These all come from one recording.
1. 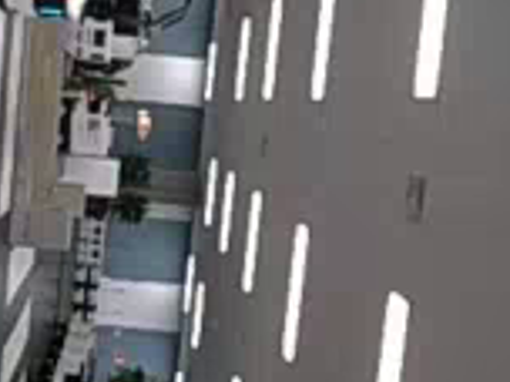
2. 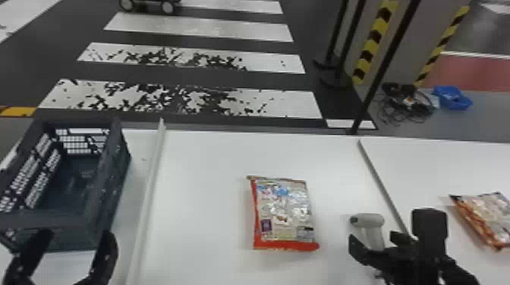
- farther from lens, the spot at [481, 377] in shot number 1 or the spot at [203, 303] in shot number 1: The spot at [203, 303] in shot number 1
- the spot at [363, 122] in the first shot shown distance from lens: 5.47 m
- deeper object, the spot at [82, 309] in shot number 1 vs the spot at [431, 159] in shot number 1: The spot at [82, 309] in shot number 1
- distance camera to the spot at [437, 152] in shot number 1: 4.20 m
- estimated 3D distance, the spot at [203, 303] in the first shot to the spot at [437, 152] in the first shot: 8.14 m
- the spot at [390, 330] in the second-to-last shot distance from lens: 4.54 m
